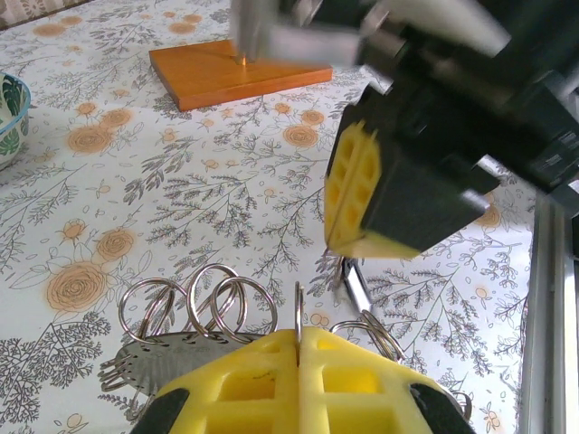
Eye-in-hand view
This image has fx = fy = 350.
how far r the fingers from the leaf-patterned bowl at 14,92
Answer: Around 0.372 meters.
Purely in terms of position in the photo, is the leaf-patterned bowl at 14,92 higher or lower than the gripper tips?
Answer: Higher.
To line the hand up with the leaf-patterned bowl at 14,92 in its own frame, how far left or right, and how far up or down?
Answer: 0.257 meters left, 0.035 meters up.
